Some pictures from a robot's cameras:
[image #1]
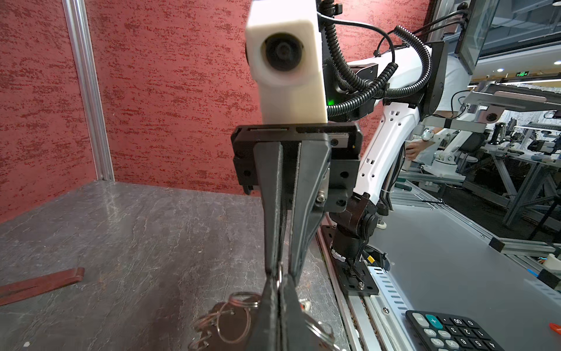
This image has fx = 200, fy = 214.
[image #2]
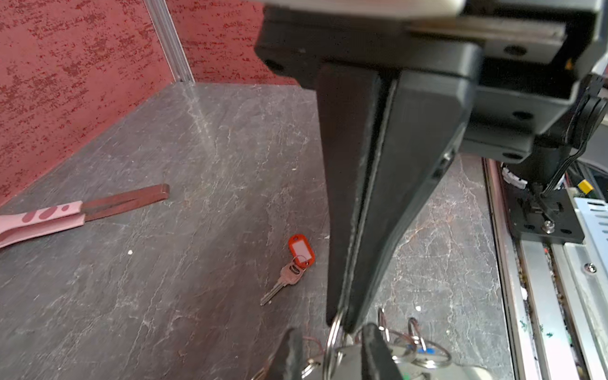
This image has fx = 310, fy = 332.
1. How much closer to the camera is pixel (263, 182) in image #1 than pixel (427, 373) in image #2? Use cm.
14.2 cm
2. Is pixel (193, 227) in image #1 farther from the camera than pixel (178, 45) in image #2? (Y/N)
N
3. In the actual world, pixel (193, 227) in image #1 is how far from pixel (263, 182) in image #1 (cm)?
43.9 cm
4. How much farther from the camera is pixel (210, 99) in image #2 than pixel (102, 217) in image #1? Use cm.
22.8 cm
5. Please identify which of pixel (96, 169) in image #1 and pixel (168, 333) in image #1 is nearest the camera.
Pixel (168, 333) in image #1
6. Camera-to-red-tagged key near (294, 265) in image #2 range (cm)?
36.5 cm
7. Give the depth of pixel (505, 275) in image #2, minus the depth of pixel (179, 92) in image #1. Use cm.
-32.3 cm
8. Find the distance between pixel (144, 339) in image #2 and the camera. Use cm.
33.6 cm
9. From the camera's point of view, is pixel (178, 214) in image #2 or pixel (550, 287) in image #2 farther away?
Pixel (178, 214) in image #2
